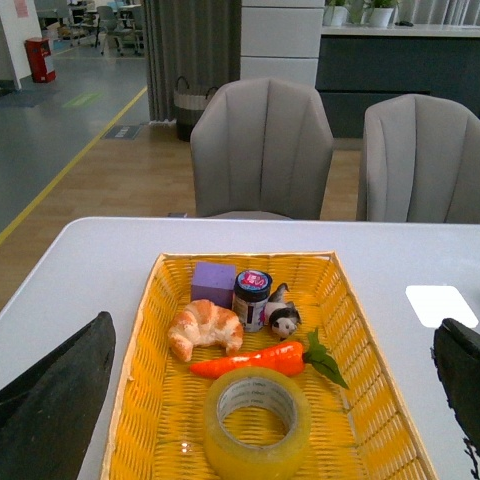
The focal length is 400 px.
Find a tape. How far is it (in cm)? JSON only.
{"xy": [267, 389], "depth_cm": 43.2}
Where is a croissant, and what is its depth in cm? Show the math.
Position in the image: (205, 324)
Endpoints: (168, 334), (240, 323)
Size in pixels = sqrt((240 - 168)^2 + (334 - 323)^2) = 73 px
Actual size: about 9.3 cm
Depth = focal length * actual size / size in pixels = 400 * 9.3 / 73 = 51.0 cm
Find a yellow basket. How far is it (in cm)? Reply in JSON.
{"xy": [365, 437], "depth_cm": 41.5}
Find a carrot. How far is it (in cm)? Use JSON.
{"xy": [287, 357], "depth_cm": 47.1}
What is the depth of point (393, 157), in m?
1.129
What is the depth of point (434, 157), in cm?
117.1
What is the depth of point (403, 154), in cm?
114.7
